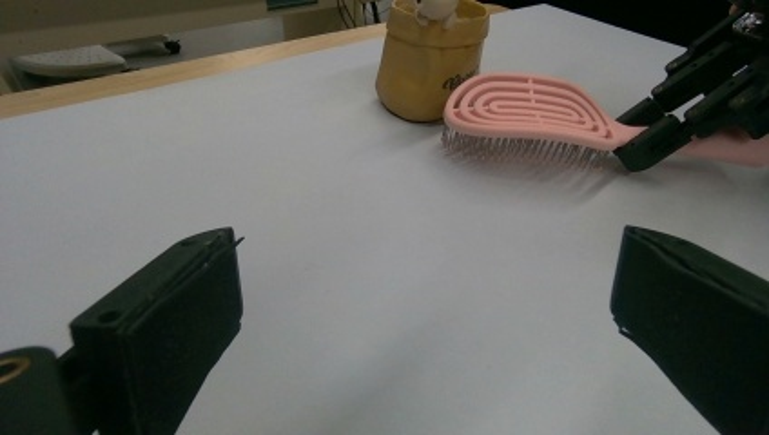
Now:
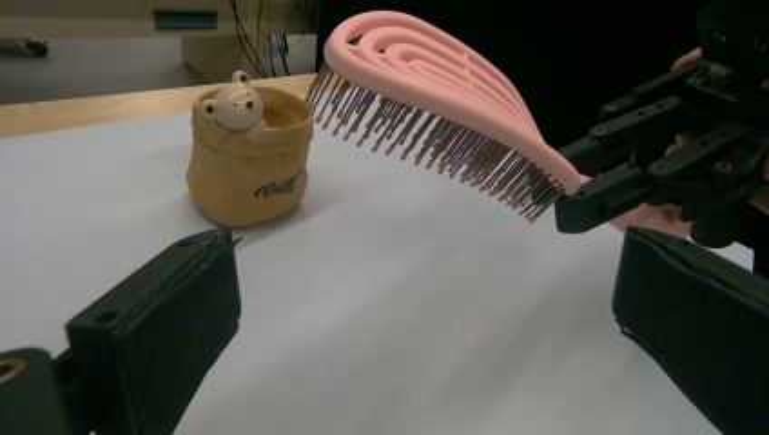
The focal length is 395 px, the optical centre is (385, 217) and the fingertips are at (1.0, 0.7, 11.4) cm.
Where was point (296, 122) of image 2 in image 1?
[479, 15]
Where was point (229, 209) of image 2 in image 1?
[420, 103]
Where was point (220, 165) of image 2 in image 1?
[415, 60]
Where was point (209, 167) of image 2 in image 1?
[403, 64]
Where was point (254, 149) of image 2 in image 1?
[447, 40]
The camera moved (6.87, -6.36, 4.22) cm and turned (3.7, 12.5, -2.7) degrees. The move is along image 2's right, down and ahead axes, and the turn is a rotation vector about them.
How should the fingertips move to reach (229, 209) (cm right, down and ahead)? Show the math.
Same point in image 1: (420, 103)
Lens distortion: small
With the camera's turn undone = (420, 103) rotated by (-3.7, -12.5, 2.7) degrees = (338, 130)
Parallax in x = 338 - 229 = 109 px
Pixels from centre = 338 - 385 = -47 px
Depth = (focal length × move right - pixels from centre × move ahead) / parallax = (395 × 6.87 - (-47) × 4.22) / 109 = (2713.65 - (-198.34)) / 109 = 2911.99 / 109 = 26.7 cm
Right of the camera = (x - centre x) × depth / focal length = (229 - 385) × 26.7 / 395 = -10.5 cm
Down from the camera = (y - centre y) × depth / focal length = (209 - 217) × 26.7 / 395 = -0.5 cm
From the fingertips = (right, down, depth) - fingertips = (-10.5, -0.5, 26.7) - (1.0, 0.7, 11.4) = (-11.5, -1.2, 15.3) cm
Between the fingers? no
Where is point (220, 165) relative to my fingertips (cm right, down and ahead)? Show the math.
Same point in image 1: (415, 60)
Lens distortion: small
With the camera's turn undone = (415, 60) rotated by (-3.7, -12.5, 2.7) degrees = (335, 88)
Parallax in x = 335 - 220 = 115 px
Pixels from centre = 335 - 385 = -50 px
Depth = (focal length × move right - pixels from centre × move ahead) / parallax = (395 × 6.87 - (-50) × 4.22) / 115 = (2713.65 - (-211)) / 115 = 2924.65 / 115 = 25.4 cm
Right of the camera = (x - centre x) × depth / focal length = (220 - 385) × 25.4 / 395 = -10.6 cm
Down from the camera = (y - centre y) × depth / focal length = (165 - 217) × 25.4 / 395 = -3.3 cm
From the fingertips = (right, down, depth) - fingertips = (-10.6, -3.3, 25.4) - (1.0, 0.7, 11.4) = (-11.6, -4.0, 14.0) cm
Between the fingers? no
